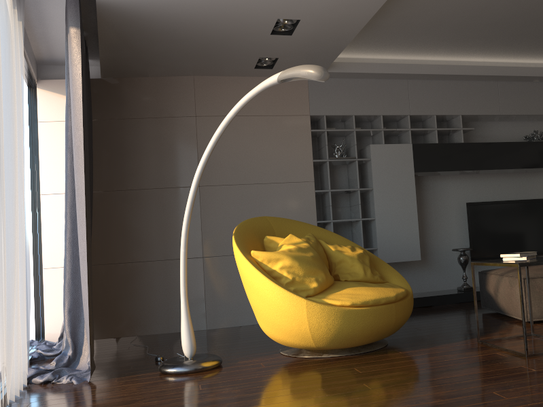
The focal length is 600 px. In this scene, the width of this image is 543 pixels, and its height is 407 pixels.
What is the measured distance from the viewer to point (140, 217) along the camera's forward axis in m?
6.00

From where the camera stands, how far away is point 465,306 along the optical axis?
235 inches

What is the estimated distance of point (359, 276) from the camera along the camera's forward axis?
4.47 m

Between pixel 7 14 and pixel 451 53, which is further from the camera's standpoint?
pixel 451 53

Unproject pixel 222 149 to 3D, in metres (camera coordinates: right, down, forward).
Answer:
(-0.48, -0.54, 6.09)

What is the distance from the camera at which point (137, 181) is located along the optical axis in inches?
237

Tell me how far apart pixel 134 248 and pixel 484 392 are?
3991 millimetres

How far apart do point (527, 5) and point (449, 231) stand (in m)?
2.81

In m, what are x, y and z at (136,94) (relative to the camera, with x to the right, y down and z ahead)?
(-1.30, -1.07, 6.08)

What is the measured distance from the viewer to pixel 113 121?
6.07 m

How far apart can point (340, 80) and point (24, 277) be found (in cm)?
372

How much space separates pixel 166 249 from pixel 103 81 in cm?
174

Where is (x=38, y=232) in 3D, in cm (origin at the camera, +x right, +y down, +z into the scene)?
(-220, 27, 609)

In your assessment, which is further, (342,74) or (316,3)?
(342,74)

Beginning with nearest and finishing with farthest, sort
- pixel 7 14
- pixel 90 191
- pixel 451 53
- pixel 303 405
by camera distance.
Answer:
pixel 303 405 < pixel 7 14 < pixel 90 191 < pixel 451 53

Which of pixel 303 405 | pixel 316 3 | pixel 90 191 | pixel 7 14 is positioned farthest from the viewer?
pixel 90 191

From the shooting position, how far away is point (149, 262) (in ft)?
19.6

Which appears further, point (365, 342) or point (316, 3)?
point (316, 3)

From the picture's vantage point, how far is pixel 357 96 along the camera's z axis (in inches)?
250

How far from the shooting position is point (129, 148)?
605 cm

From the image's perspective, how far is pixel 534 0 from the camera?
479cm

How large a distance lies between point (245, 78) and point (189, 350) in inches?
122

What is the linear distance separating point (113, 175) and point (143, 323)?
57.0 inches
